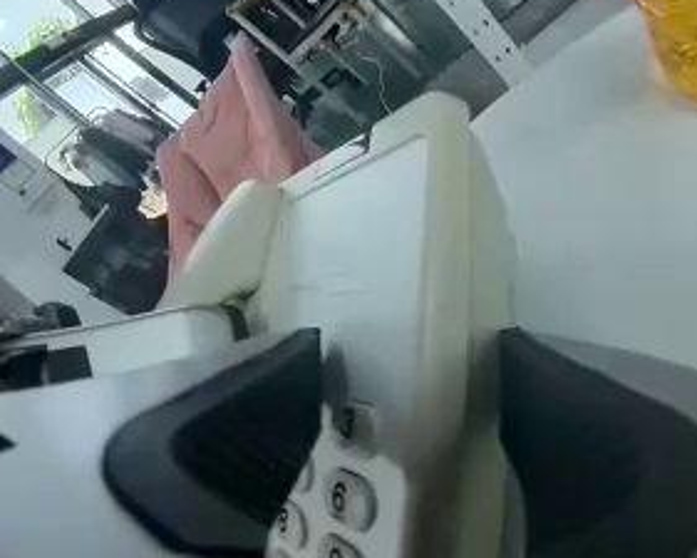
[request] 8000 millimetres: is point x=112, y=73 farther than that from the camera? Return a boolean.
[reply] false
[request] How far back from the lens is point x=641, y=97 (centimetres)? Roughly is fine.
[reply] about 12 centimetres
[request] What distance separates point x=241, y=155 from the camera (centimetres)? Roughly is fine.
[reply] about 110 centimetres
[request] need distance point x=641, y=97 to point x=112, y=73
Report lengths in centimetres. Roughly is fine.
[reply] about 589 centimetres
